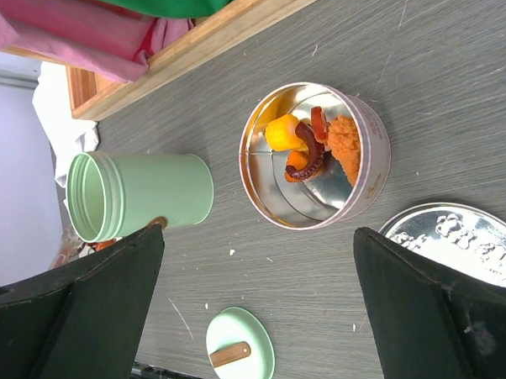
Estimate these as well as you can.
Input: In this picture, how far from the camera is the silver lid located at 457,235 (centimeters)? Round it.
Output: 28 centimeters
Input: In the left-right direction, how far is the silver lid located at 457,235 from the fingers (centimeters)? Round it.
Output: right 17 centimeters
